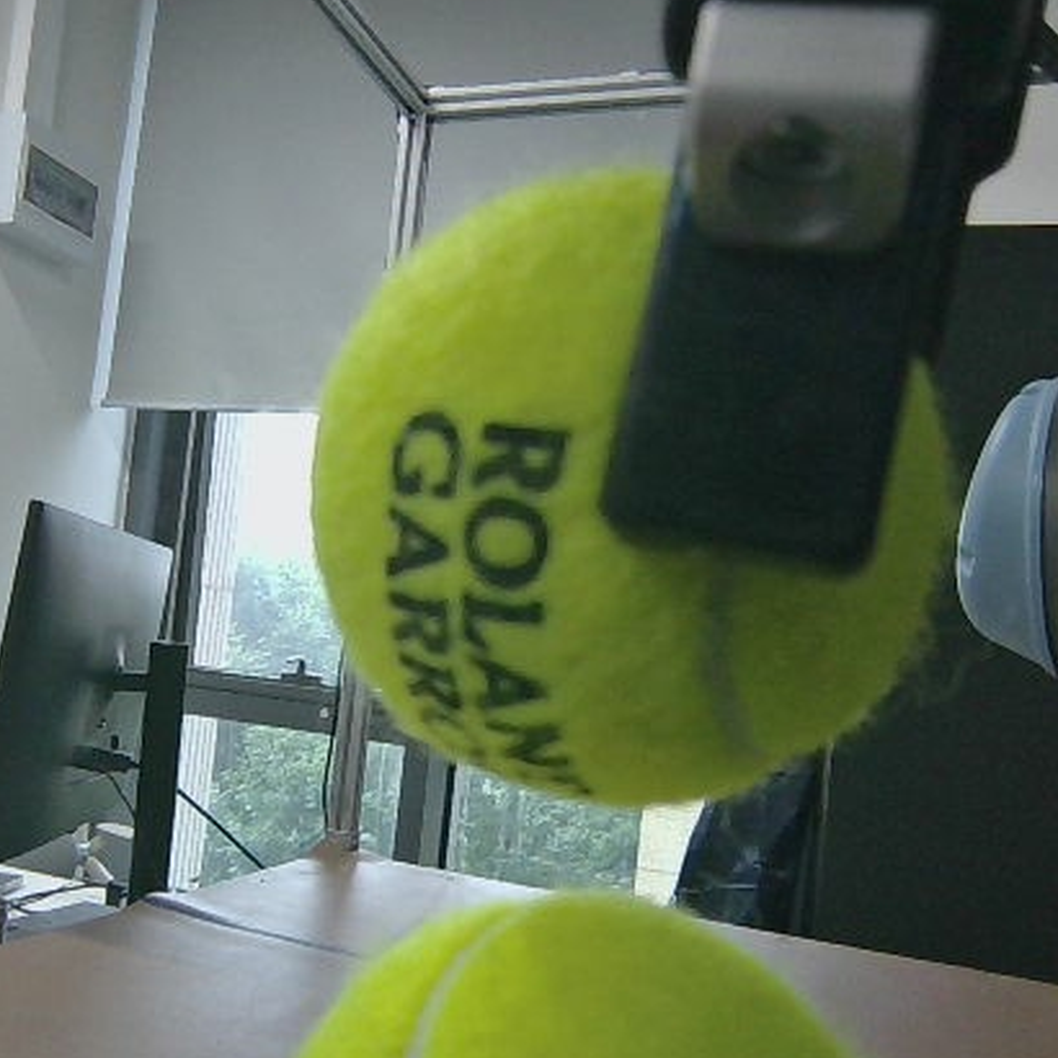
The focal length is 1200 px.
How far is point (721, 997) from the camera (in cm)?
12.6
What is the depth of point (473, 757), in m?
0.135
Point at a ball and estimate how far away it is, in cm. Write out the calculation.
Location: (574, 661)
Edge pixels: (361, 320), (871, 707)
Apparent size = sqrt((871 - 361)^2 + (707 - 320)^2) = 640 px
Physical size: about 6.7 cm
Depth = focal length * physical size / apparent size = 1200 * 6.7 / 640 = 12.6 cm
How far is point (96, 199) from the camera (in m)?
2.855
